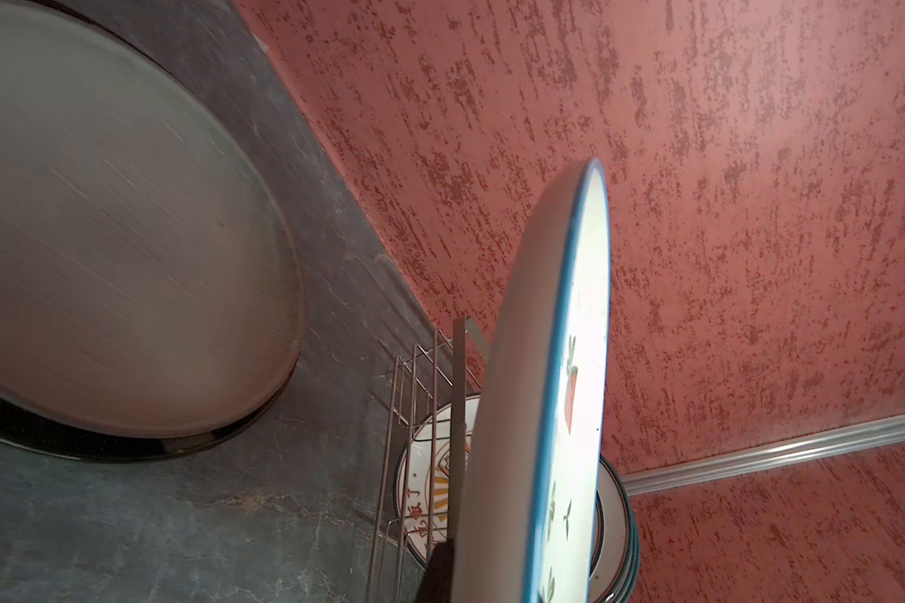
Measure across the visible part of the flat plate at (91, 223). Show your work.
Real size ~ 21.0 cm
Opposite edges: (104, 27), (104, 462)
Apparent size = 462 - 27 = 435 px
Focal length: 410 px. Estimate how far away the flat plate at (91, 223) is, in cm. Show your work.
Distance from the camera = focal length * real size / apparent size = 410 * 21.0 / 435 = 19.8 cm
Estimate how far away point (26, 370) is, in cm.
16.0
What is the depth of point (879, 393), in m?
0.748
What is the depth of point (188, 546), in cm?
21.7
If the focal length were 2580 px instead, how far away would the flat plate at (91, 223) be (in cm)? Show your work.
Distance from the camera = focal length * real size / apparent size = 2580 * 21.0 / 435 = 124.6 cm
